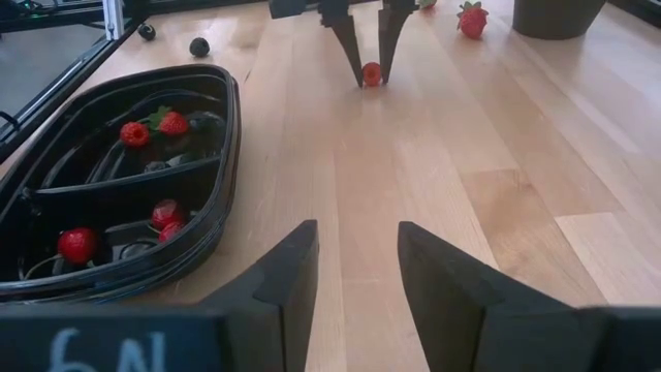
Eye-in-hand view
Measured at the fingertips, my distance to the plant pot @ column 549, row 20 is 40.9 cm.
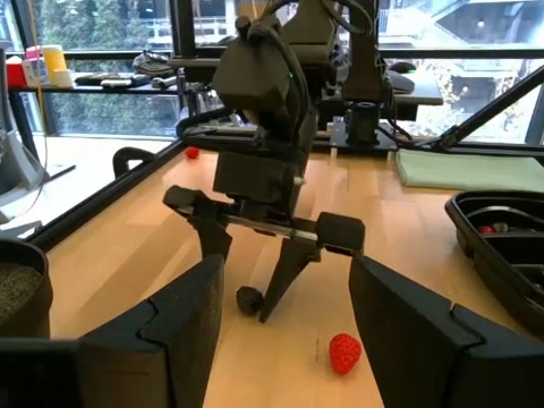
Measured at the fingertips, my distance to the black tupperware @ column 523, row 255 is 37.8 cm.
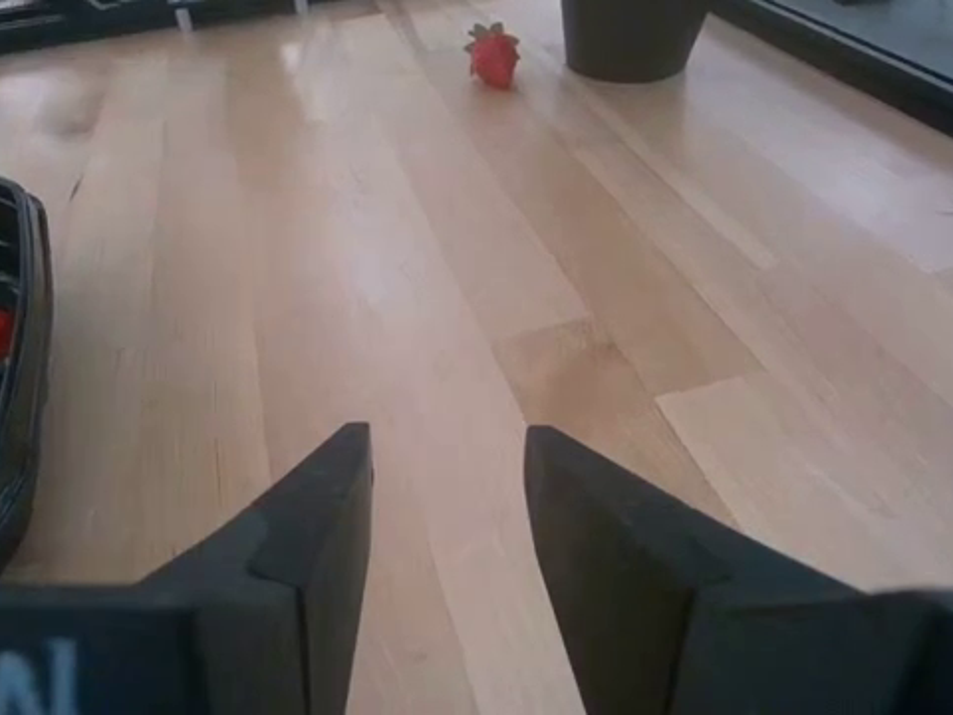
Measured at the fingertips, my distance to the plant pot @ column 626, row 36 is 39.0 cm.
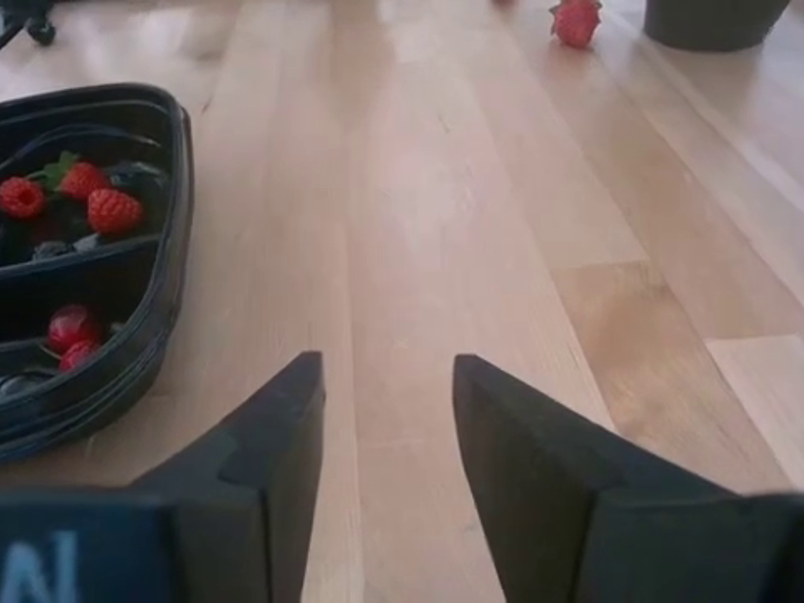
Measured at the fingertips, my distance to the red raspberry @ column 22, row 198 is 28.2 cm.
